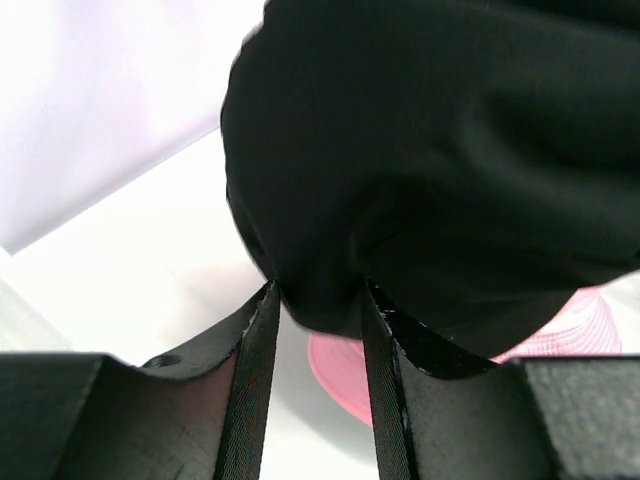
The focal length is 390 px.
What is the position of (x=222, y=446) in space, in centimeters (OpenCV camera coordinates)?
(-1.8, 3.6, 6.8)

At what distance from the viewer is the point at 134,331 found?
42.7 cm

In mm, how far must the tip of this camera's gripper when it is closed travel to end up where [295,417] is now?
290

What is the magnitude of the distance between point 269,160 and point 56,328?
410 millimetres

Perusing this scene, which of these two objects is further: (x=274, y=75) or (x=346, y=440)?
(x=346, y=440)

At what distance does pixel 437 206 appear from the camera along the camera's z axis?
121mm

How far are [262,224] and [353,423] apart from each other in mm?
317

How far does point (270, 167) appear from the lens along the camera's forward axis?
0.137m

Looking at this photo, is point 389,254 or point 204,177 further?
point 204,177

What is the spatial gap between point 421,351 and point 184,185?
0.550 m

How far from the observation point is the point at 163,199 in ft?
1.809

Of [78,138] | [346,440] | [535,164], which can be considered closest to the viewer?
[535,164]

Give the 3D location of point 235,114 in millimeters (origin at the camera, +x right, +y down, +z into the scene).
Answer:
(-31, -46, 138)

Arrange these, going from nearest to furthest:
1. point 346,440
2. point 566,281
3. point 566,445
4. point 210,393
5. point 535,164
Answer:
point 566,445 → point 210,393 → point 535,164 → point 566,281 → point 346,440

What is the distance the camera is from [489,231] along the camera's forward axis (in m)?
0.121

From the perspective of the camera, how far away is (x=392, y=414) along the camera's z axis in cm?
8.4

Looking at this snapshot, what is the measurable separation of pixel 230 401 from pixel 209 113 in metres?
0.644

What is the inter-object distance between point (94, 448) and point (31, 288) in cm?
51.5

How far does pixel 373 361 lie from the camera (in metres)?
0.115

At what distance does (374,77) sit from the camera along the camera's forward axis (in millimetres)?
112

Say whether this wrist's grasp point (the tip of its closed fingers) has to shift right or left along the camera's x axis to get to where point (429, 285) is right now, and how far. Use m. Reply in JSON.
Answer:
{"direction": "right", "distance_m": 0.042}

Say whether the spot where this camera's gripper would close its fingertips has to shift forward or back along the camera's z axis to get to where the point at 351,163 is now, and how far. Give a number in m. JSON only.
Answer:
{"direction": "back", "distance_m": 0.027}

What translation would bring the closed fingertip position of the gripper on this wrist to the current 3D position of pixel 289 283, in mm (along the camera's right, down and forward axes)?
(-11, -2, 1)

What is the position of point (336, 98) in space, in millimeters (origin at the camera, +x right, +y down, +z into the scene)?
(4, -44, 119)

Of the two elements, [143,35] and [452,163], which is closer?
[452,163]

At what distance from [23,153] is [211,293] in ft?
0.843

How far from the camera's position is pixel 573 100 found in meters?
0.097
